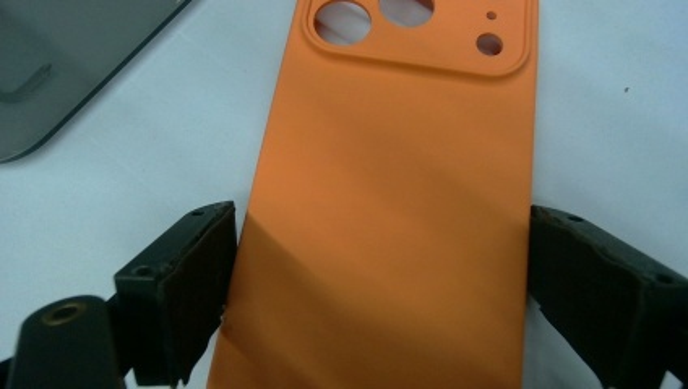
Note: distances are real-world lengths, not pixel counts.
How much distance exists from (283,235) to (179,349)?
3.1cm

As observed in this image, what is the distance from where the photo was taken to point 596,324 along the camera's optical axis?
64 mm

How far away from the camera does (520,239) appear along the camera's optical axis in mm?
80

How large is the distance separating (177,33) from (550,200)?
131 millimetres

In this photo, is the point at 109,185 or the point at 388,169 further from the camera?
the point at 109,185

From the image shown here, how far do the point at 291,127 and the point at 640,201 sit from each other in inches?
4.10

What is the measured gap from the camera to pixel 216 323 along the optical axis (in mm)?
75

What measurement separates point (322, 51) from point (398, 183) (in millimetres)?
39

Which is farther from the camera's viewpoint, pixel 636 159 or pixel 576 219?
pixel 636 159

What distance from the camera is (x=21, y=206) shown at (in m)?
0.104

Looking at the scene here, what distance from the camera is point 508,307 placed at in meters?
0.077

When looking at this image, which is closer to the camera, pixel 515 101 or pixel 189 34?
pixel 515 101

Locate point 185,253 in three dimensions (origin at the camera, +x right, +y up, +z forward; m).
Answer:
(-0.028, -0.011, 0.063)

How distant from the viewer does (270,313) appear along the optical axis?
78 millimetres

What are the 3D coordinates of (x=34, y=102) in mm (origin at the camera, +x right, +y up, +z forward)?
(-97, 29, 110)

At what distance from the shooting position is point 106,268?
0.326ft

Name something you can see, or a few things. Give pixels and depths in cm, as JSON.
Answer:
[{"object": "orange phone case", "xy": [390, 201], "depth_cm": 8.3}]

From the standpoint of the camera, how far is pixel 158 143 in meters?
0.108
